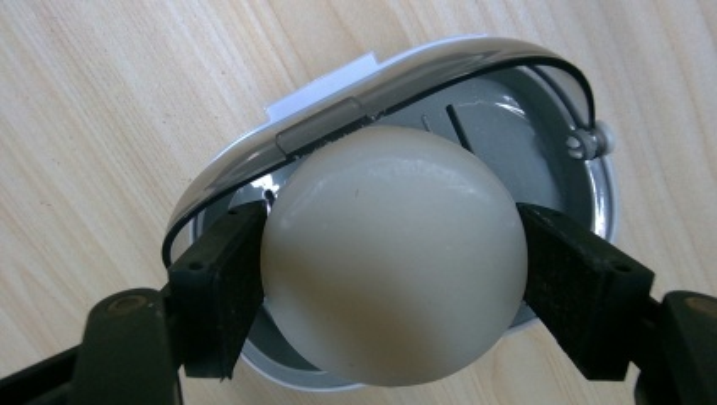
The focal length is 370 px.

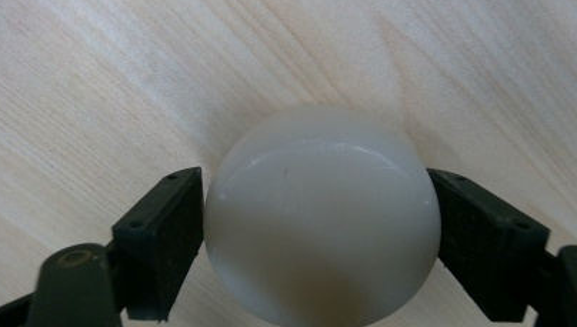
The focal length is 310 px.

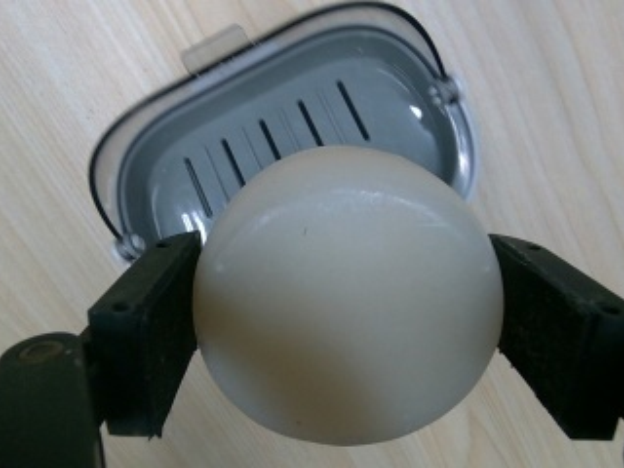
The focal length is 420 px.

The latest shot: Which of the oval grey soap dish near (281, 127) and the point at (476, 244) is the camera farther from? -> The oval grey soap dish near (281, 127).
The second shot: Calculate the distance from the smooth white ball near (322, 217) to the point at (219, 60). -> 0.061m.
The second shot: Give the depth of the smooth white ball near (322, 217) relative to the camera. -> 0.074m.
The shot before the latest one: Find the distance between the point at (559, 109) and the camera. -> 0.103m.
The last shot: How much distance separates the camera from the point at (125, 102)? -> 0.181m.
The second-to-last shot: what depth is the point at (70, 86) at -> 0.104m.
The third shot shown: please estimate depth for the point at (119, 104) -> 0.181m.
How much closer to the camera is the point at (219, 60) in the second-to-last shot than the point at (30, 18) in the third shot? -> 0.071m.
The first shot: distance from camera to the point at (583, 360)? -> 0.071m.
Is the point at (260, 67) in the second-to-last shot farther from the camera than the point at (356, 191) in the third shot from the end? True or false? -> True.
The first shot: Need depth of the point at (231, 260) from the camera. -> 0.072m.
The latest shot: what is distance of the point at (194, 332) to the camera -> 0.090m.
